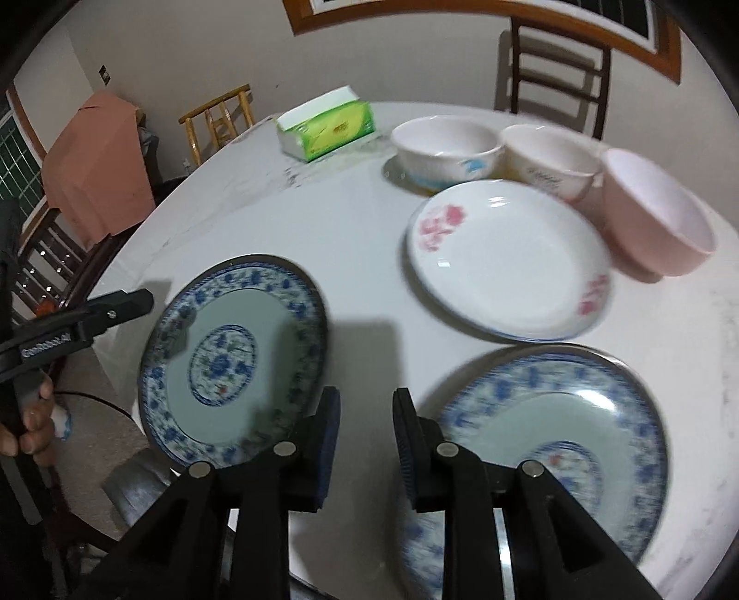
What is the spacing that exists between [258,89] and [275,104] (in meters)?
0.129

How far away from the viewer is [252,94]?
3.340 feet

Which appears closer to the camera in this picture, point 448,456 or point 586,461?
point 448,456

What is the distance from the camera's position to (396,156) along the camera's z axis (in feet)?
1.095

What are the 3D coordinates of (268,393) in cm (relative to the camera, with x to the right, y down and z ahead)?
(-6.8, 5.2, 18.7)

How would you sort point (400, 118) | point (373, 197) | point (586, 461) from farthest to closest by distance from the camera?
point (400, 118) → point (373, 197) → point (586, 461)

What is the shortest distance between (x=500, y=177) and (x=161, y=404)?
0.389 metres

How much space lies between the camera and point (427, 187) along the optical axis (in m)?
0.252

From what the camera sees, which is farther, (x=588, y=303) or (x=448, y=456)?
(x=588, y=303)

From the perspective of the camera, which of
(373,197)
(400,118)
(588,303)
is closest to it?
(588,303)

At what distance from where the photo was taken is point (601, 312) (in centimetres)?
15.0

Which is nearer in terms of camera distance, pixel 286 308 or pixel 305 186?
pixel 286 308

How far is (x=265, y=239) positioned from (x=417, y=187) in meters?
0.176

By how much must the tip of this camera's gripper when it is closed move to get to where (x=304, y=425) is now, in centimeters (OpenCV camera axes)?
(-2.2, 0.0, -3.8)

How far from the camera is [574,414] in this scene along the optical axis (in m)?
0.135

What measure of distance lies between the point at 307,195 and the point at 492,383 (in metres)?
0.291

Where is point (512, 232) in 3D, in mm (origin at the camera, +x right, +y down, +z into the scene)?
(136, -80, 228)

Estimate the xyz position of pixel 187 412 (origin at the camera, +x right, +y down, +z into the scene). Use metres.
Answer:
(-0.145, 0.076, 0.191)

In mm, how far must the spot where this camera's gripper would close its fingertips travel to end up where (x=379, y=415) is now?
50

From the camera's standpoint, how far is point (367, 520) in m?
0.139

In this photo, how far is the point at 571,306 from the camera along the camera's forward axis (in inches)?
6.98

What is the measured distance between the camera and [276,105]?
1.058 m

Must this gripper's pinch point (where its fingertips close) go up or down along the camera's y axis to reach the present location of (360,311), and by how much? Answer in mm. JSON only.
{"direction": "up", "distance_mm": 43}

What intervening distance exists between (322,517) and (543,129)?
1.389 ft

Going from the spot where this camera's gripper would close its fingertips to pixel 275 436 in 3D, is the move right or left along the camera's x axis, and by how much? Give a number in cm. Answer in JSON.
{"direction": "left", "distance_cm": 5.9}

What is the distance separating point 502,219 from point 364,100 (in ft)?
3.590

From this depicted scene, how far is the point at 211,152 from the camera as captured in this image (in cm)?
136.5
